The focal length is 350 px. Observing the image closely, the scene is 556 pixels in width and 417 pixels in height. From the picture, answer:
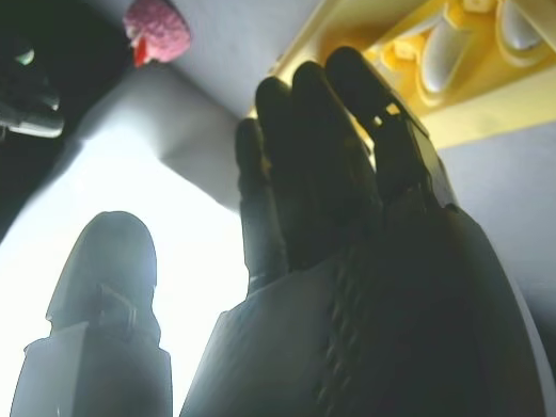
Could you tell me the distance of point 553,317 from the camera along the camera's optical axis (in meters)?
0.38

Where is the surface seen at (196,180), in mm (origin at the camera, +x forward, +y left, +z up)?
(499, 115, 39)

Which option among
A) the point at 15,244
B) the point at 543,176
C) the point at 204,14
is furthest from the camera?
the point at 15,244

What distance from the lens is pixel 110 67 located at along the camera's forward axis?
1.702ft

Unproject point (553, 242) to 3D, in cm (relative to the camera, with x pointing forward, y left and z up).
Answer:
(27.6, -22.0, -2.7)

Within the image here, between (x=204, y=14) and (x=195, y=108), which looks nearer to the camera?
(x=204, y=14)

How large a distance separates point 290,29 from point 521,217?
0.23m

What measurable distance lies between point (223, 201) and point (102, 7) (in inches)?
12.26

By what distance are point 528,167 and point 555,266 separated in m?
0.13

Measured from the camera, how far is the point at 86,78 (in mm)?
512

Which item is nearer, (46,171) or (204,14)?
(204,14)

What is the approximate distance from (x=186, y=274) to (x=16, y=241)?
216mm

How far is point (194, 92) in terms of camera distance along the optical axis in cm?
51.0

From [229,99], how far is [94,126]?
0.20 m

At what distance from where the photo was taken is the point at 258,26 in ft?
0.94

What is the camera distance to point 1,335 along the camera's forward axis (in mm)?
430

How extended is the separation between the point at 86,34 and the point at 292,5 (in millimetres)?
425

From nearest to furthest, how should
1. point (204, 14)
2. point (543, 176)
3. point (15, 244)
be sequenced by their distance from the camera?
point (543, 176), point (204, 14), point (15, 244)

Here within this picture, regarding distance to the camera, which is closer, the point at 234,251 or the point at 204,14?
the point at 204,14

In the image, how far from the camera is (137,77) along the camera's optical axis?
512mm

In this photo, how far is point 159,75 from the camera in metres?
0.51

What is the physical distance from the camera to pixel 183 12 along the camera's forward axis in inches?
13.73

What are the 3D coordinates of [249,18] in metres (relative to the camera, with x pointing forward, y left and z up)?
(0.286, 0.023, 0.155)
